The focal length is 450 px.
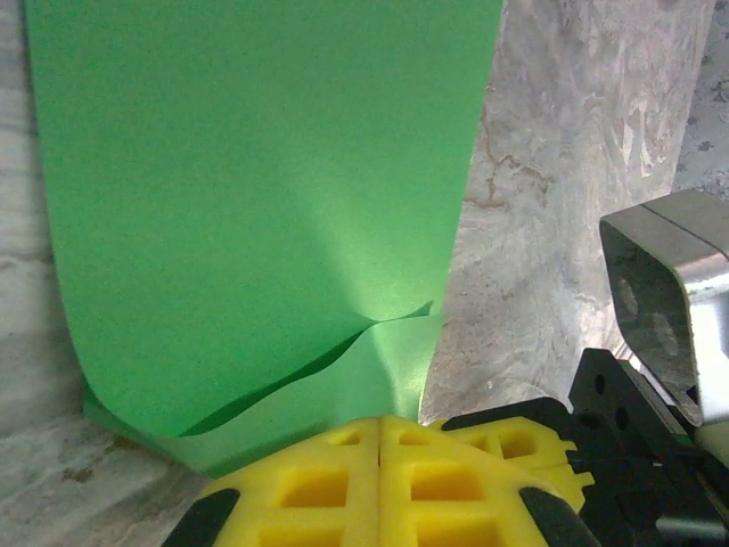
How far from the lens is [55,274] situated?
0.202 feet

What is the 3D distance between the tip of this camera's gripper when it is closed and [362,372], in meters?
0.028

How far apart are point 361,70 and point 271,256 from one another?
0.147 ft

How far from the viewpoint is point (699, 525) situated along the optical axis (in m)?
0.099

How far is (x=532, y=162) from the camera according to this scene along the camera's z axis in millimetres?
177

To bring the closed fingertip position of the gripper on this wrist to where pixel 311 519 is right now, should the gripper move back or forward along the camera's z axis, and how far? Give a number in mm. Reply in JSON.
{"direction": "back", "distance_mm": 35}

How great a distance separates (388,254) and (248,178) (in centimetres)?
4.8

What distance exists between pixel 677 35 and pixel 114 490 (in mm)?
417

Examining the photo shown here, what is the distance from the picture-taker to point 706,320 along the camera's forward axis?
8.7 cm

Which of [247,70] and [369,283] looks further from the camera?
[369,283]

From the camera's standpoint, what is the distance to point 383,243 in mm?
115

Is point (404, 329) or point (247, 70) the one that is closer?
point (247, 70)

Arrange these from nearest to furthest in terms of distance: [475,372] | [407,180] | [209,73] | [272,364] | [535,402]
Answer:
1. [209,73]
2. [272,364]
3. [407,180]
4. [535,402]
5. [475,372]

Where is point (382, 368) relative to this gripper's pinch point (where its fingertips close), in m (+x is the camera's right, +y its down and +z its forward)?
(0.002, -0.008, 0.033)

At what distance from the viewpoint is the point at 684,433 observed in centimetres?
12.5

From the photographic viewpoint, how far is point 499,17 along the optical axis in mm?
132

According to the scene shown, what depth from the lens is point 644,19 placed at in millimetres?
248

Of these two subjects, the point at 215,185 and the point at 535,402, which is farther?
the point at 535,402

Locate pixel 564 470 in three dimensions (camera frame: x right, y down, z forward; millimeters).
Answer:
(51, 52, 117)

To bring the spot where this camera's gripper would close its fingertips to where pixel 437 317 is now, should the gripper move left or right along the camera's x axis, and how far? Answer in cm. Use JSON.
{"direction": "right", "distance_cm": 2.0}

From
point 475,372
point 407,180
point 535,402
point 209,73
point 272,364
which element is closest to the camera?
point 209,73

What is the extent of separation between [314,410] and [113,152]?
0.070 metres

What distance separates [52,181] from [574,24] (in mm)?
192

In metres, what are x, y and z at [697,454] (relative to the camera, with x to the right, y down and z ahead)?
(0.086, 0.047, 0.117)

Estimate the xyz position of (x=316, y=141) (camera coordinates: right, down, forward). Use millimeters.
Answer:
(-11, -27, 91)

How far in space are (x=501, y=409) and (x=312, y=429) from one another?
68mm

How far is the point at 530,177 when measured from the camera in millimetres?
178
